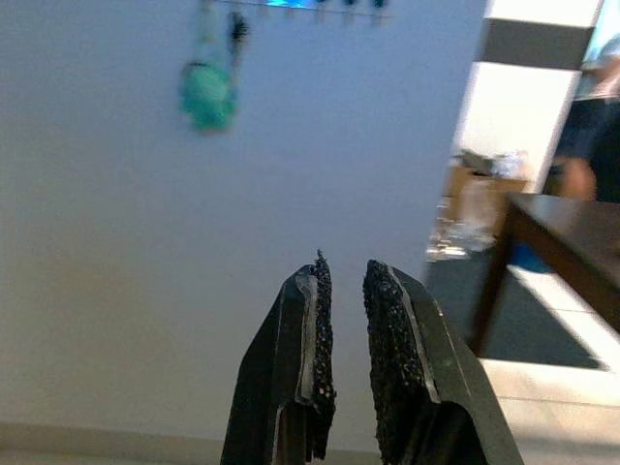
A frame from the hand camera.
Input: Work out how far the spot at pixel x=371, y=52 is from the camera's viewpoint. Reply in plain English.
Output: The camera sees the spot at pixel x=371, y=52 at a depth of 0.531 m.
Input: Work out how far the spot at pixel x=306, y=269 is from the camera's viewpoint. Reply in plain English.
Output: The camera sees the spot at pixel x=306, y=269 at a depth of 0.100 m.
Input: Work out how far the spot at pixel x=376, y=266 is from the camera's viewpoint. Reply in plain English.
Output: The camera sees the spot at pixel x=376, y=266 at a depth of 0.101 m.
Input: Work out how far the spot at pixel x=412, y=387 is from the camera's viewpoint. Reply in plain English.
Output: The camera sees the spot at pixel x=412, y=387 at a depth of 0.069 m.
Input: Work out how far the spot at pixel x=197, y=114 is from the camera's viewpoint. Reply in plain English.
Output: The camera sees the spot at pixel x=197, y=114 at a depth of 0.551 m.
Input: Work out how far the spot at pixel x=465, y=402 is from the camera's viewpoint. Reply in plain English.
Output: The camera sees the spot at pixel x=465, y=402 at a depth of 0.066 m.
